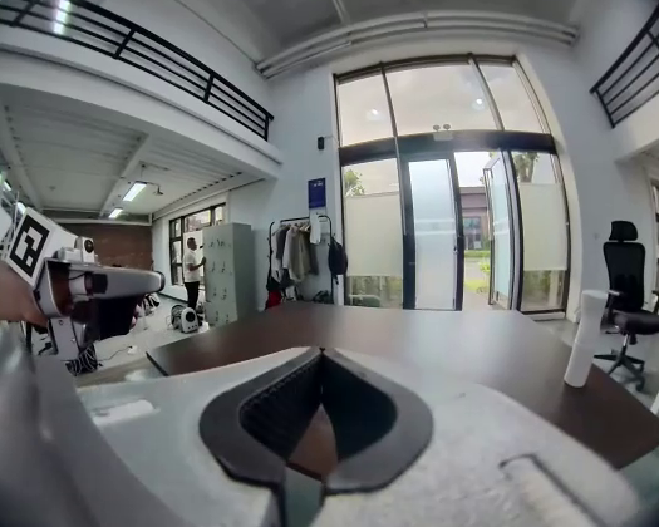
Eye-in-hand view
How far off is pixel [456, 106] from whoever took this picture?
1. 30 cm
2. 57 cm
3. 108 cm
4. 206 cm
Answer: 4
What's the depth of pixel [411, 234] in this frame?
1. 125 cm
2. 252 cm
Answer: 2
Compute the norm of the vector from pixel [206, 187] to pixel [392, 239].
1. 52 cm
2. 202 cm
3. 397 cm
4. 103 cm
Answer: 3
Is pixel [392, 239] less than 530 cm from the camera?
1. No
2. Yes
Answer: 2
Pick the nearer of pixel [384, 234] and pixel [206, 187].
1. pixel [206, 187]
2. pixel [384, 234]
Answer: 2
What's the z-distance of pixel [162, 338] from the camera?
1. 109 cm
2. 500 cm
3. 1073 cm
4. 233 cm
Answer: 4
